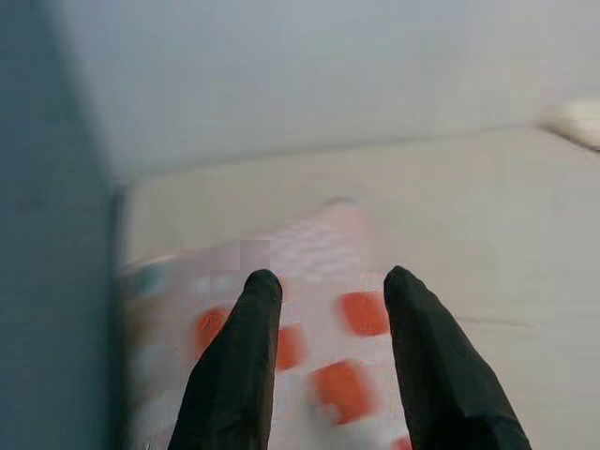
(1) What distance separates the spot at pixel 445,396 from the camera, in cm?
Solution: 6.4 cm from the camera.
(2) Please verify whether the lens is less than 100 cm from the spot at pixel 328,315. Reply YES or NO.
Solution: YES
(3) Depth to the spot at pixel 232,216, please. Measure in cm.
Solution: The depth is 75.6 cm.
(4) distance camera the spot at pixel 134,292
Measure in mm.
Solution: I'd say 540 mm.
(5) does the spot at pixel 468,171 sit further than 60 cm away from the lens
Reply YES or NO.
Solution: YES
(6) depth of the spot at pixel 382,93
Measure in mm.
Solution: The spot at pixel 382,93 sits about 874 mm away.
